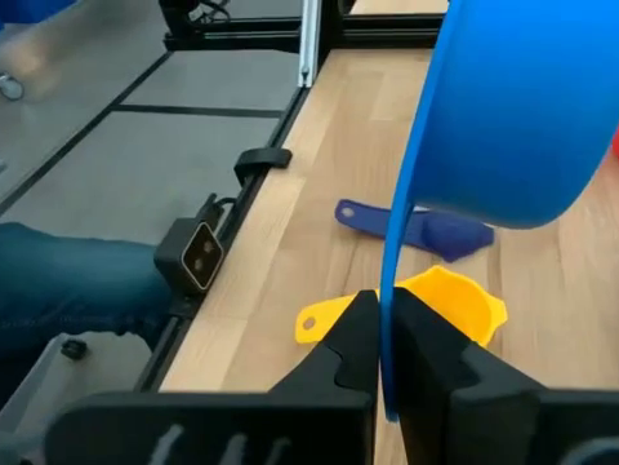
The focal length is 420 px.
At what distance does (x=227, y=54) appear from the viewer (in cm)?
264.9

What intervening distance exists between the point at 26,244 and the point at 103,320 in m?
0.156

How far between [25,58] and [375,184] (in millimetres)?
3563

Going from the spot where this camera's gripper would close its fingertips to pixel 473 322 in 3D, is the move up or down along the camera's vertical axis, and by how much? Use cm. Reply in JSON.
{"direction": "down", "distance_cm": 4.0}

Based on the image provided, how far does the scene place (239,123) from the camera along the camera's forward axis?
2.076 metres

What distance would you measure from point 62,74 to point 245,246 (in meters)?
3.132

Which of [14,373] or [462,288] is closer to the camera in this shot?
[462,288]

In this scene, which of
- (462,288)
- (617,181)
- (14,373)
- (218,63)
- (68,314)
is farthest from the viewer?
(218,63)

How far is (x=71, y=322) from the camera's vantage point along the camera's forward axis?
61.3cm

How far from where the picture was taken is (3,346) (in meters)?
0.626

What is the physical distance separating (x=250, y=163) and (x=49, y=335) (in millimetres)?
431

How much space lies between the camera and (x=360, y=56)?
0.591 m

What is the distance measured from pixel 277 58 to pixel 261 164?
7.421 ft

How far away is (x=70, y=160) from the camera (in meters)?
2.105

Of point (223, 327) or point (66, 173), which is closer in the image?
point (223, 327)

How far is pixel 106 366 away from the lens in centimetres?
127.2

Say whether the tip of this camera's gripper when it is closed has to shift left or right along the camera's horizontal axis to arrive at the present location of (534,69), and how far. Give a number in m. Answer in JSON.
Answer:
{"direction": "right", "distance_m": 0.037}

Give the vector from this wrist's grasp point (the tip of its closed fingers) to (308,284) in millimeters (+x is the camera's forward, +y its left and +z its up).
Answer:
(230, 18, -23)

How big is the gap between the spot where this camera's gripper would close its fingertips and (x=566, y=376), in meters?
0.221

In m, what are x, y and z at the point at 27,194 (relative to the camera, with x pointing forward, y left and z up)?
(1.966, 1.274, 0.173)

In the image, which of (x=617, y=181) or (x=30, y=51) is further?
(x=30, y=51)

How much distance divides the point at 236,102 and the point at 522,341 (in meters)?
2.153

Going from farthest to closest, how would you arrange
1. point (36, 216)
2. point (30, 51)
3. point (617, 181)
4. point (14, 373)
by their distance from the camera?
point (30, 51) → point (36, 216) → point (14, 373) → point (617, 181)

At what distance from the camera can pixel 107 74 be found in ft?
8.989

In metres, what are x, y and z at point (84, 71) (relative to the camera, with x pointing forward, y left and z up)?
(2.829, 1.473, 1.056)

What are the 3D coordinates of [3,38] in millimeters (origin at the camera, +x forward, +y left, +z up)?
(2932, 2053, 1306)

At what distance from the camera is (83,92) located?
2.615m
